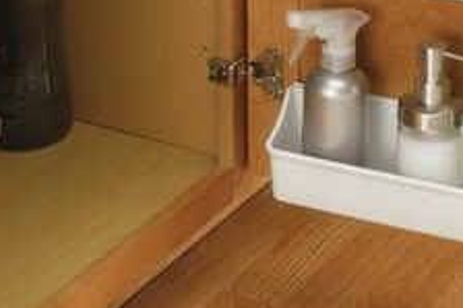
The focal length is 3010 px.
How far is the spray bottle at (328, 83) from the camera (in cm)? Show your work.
Opposite edges: (327, 9), (327, 160)
True span ≈ 14.8 cm
Span in pixels = 160 − 9 = 151 px
Distance = focal length × true span / span in pixels = 3010 × 14.8 / 151 = 295.0 cm
